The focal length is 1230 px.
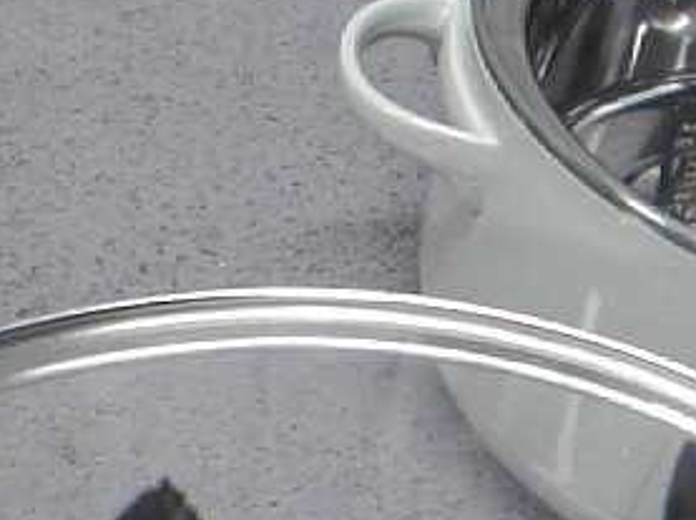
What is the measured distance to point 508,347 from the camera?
0.198 m

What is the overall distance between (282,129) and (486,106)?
203 mm

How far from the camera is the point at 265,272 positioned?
45.4 centimetres

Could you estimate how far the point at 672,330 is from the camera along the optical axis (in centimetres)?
28.6

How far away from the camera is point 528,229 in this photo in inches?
12.33

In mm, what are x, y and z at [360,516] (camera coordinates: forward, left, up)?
(368, -4, -77)

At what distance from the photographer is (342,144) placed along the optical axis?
0.512 metres

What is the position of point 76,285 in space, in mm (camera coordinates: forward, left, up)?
(445, 95, -9)

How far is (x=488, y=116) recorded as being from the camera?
0.322 meters

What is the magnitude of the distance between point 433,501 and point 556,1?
16.0 centimetres

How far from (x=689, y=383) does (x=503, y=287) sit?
143mm

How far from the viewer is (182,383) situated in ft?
1.328

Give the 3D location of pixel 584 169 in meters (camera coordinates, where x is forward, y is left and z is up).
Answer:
(0.291, -0.056, 0.022)

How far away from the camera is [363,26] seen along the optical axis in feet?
1.152

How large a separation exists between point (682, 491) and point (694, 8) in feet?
1.144

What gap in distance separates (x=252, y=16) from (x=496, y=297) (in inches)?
11.19

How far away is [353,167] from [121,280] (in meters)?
0.108

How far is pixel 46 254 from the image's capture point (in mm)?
455
